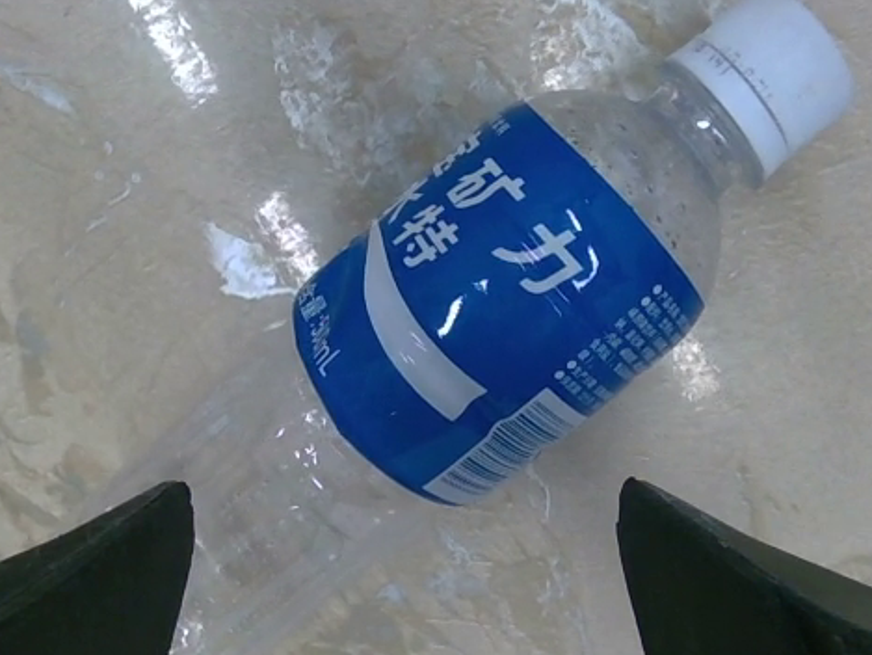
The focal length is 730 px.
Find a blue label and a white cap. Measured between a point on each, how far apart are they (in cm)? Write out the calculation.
Blue label: pixel (510, 294), depth ≈ 13.5 cm
White cap: pixel (765, 58), depth ≈ 13.2 cm
Difference in the image plane ≈ 6.3 cm
Depth difference = 13.5 - 13.2 = 0.3 cm
Distance = √(difference in the image plane² + depth difference²) = √(6.3² + 0.3²) = 6.3 cm
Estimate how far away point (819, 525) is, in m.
0.21
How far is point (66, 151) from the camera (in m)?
0.19
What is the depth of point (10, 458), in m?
0.23
